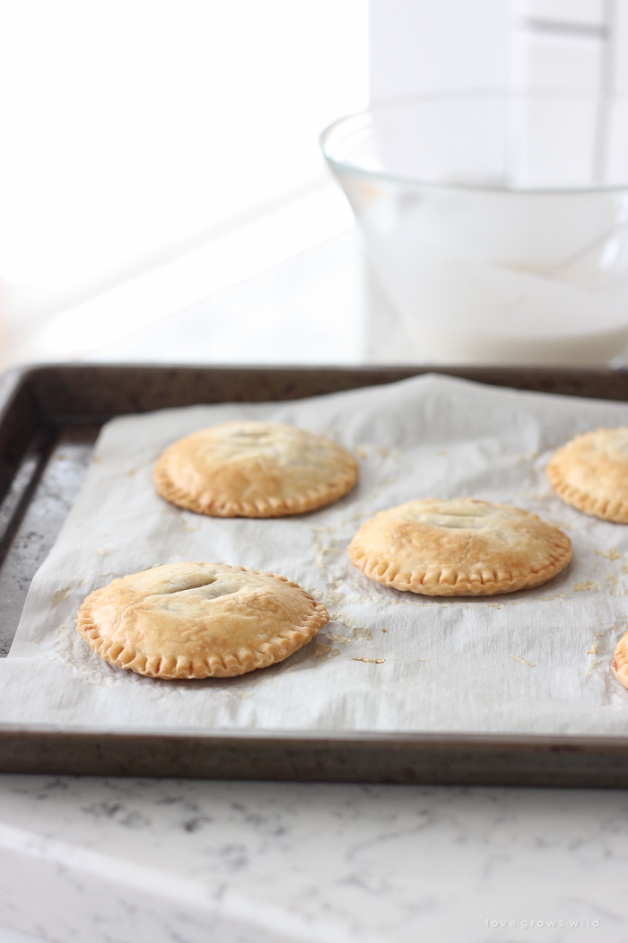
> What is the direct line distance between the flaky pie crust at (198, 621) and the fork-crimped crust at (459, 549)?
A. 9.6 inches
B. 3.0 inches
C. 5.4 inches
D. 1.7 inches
C.
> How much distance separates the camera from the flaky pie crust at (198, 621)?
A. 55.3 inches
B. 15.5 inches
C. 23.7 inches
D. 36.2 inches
C.
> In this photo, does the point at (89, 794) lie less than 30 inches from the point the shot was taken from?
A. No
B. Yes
B.
